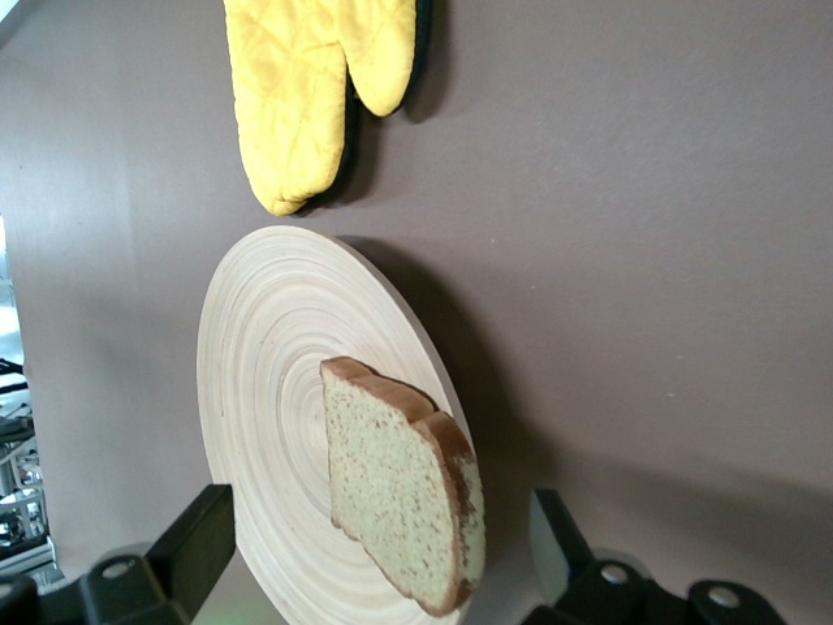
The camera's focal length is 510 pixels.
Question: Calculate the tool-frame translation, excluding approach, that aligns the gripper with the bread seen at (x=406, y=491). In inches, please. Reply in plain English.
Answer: The in-plane displacement from the gripper axis to the bread seen at (x=406, y=491) amounts to 0.2 inches to the right and 1.4 inches down.

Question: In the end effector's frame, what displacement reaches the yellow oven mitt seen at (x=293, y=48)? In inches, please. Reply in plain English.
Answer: 2.5 inches to the left, 8.0 inches up and 6.4 inches forward from the fingertips.

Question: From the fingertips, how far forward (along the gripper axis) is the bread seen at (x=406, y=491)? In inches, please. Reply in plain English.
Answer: Estimated 3.1 inches.

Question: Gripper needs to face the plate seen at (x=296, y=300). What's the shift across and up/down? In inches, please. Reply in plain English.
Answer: Move 2.8 inches to the left and 1.9 inches up to align with the plate seen at (x=296, y=300).

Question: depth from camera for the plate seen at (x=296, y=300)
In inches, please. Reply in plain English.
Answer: About 13.5 inches.

